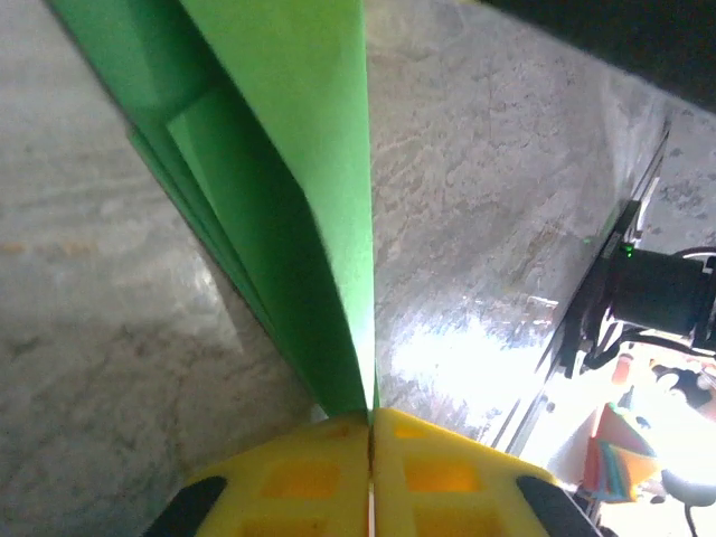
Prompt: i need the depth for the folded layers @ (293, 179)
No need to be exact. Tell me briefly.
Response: About 7 cm from the camera.

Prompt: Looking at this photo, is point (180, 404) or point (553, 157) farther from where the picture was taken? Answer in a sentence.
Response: Point (553, 157) is farther.

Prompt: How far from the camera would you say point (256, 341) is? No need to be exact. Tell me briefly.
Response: 7 cm or so.

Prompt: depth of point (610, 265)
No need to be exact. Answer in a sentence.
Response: The camera is 34 cm from point (610, 265).

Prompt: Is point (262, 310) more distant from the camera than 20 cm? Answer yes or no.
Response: No

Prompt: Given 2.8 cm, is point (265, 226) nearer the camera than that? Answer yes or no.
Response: No

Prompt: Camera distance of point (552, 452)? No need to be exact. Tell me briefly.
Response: About 39 cm from the camera.

